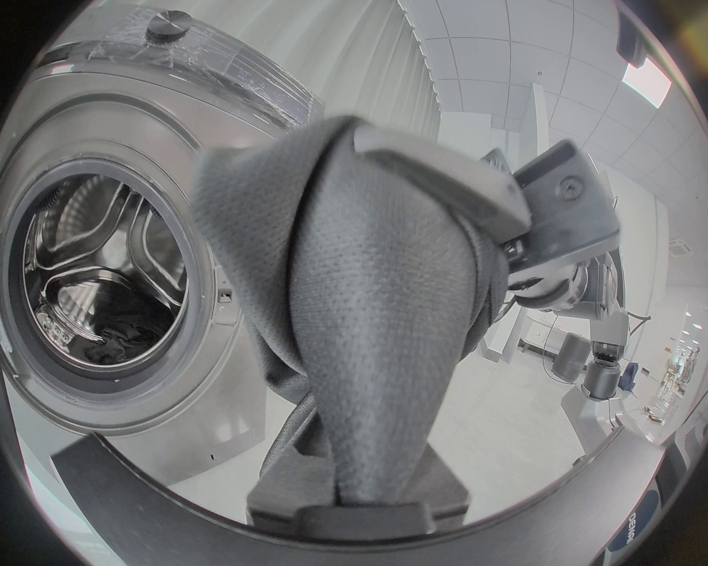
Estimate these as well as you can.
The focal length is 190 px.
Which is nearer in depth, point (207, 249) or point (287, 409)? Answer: Point (207, 249).
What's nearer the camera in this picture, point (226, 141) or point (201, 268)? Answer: Point (226, 141).
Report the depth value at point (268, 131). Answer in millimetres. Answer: ~214 mm.
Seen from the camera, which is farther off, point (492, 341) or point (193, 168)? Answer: Point (492, 341).
